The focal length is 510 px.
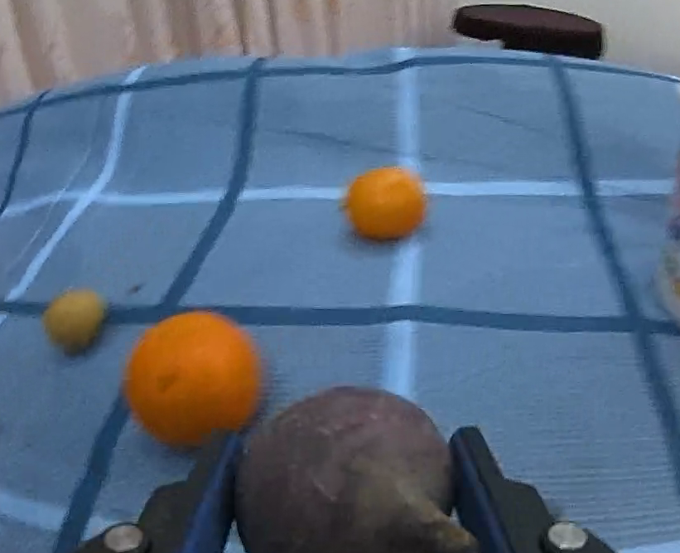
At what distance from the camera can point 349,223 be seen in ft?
0.871

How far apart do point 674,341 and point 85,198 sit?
1.152 feet

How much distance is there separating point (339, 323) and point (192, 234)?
0.113m

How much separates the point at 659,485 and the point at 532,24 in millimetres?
1928

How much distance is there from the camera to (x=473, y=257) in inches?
9.16

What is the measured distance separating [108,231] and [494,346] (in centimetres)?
22.4

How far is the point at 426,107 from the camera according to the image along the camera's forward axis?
0.305 meters

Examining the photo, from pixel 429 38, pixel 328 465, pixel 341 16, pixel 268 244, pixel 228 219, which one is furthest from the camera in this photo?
pixel 429 38

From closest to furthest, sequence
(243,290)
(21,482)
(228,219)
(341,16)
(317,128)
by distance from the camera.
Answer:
(21,482)
(243,290)
(228,219)
(317,128)
(341,16)

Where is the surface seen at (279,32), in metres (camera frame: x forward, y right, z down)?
(1.507, -0.194, -0.792)

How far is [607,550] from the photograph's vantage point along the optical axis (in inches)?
2.65

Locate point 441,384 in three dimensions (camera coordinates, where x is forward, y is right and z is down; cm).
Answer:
(17.4, 3.6, 3.8)

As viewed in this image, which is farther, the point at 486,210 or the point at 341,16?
the point at 341,16

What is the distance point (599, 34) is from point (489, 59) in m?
1.734

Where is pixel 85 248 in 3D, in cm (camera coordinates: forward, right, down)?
(26.9, -14.7, -1.8)

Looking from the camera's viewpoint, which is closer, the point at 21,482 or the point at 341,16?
the point at 21,482

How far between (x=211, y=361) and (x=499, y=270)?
13.6 cm

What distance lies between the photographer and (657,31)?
5.765 ft

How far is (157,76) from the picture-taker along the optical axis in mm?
353

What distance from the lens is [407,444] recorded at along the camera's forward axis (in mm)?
96

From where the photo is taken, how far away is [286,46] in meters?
1.557

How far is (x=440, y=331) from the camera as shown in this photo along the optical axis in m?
0.195

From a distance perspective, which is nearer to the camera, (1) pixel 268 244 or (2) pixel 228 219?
(1) pixel 268 244
